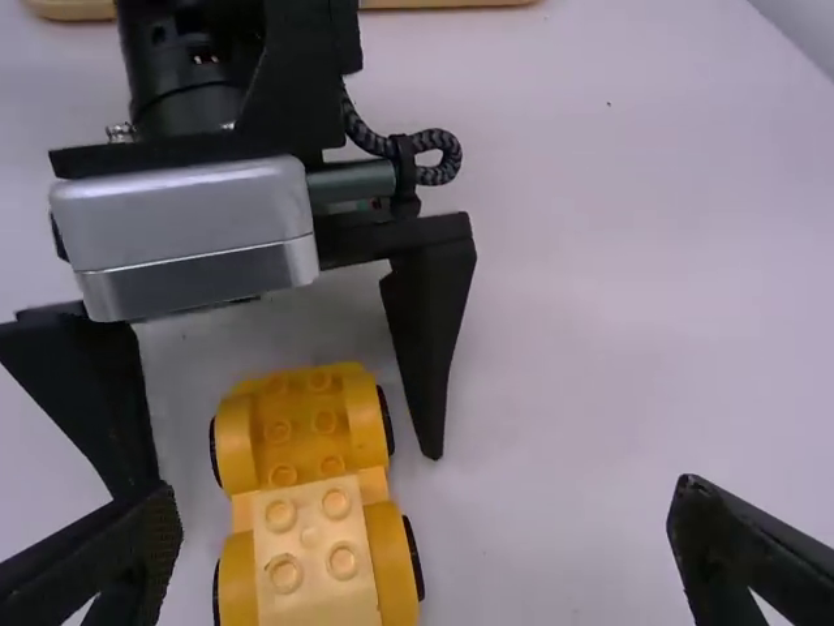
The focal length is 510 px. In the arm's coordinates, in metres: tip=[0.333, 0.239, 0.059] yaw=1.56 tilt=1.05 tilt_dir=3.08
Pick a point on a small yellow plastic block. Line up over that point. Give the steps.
Small yellow plastic block: at (314, 579)
Spot straight below the gripper: (405, 563)
Gap right in the picture ≈ -0.025 m
Gap up in the picture ≈ -0.005 m
Picture right, in the arm's axes = (cos(yaw), sin(yaw)) = (cos(1.56), sin(1.56)) = (0.011, 1.000)
Picture up, in the arm's axes = (-sin(yaw), cos(yaw)) = (-1.000, 0.011)
Move = gap right × picture right + gap up × picture up = -0.025 × (0.011, 1.000) + (-0.005) × (-1.000, 0.011) = (0.005, -0.025) m
Target = tip + move = (0.333, 0.239) + (0.005, -0.025) = (0.338, 0.214) m
Distance to move = √(0.005² + (-0.025)²) = 0.025 m
Lined up before moving (within 0.02 m)? 0.025 ≥ 0.02, so no
